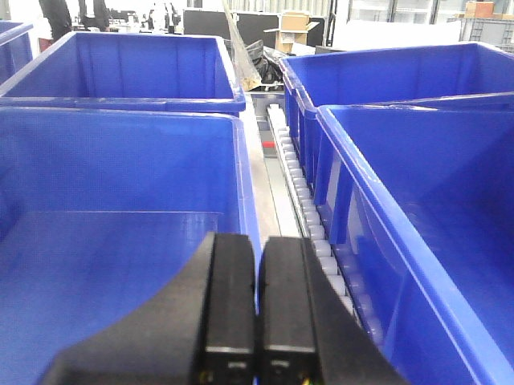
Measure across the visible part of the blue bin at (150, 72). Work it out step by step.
True size ≈ 33.7 cm
Edge pixels: (25, 67), (234, 76)
Apparent size = √((234 − 25)² + (76 − 67)²) = 209 px
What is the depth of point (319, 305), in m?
0.088
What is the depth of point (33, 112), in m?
0.498
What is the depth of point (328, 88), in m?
0.925
